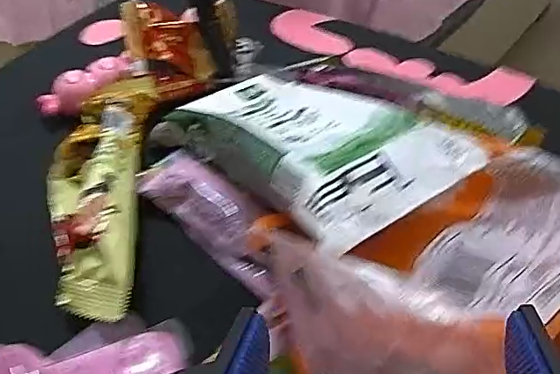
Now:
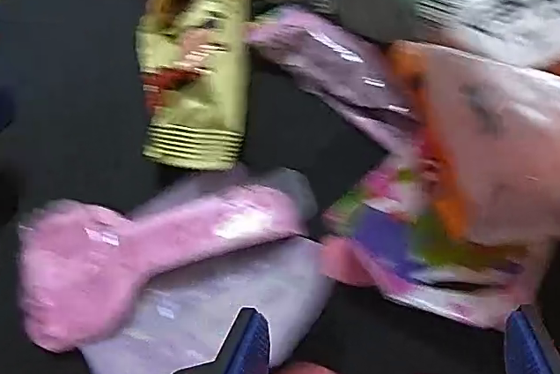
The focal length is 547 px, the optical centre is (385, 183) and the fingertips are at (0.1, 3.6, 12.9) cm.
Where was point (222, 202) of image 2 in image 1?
[119, 347]
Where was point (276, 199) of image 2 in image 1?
[163, 344]
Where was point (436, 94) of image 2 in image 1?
[279, 270]
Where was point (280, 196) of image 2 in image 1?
[165, 340]
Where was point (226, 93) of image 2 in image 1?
[118, 253]
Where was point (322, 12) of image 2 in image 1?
[206, 160]
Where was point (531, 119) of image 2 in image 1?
[341, 307]
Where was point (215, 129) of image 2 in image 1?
[110, 284]
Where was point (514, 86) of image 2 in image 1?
[331, 277]
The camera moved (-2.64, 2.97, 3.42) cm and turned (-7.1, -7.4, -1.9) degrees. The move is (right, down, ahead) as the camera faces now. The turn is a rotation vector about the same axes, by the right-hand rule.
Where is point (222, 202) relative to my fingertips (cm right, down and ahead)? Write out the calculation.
Match in image 1: (119, 347)
Lens distortion: too large to triangulate
Depth ≈ 16.8 cm
Right of the camera ≈ -5.2 cm
Down from the camera ≈ 0.6 cm
From the fingertips = (right, down, depth) - fingertips = (-5.2, 0.6, 16.8) - (0.1, 3.6, 12.9) = (-5.3, -3.0, 3.9) cm
Is that point where the fingertips would close? no
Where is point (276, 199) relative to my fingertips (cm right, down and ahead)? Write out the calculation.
Match in image 1: (163, 344)
Lens distortion: too large to triangulate
Depth ≈ 17.3 cm
Right of the camera = (x - centre x) · depth / focal length = (276 - 385) · 17.3 / 547 = -3.4 cm
Down from the camera = (y - centre y) · depth / focal length = (199 - 183) · 17.3 / 547 = 0.5 cm
From the fingertips = (right, down, depth) - fingertips = (-3.4, 0.5, 17.3) - (0.1, 3.6, 12.9) = (-3.5, -3.1, 4.4) cm
Is that point where the fingertips would close? no
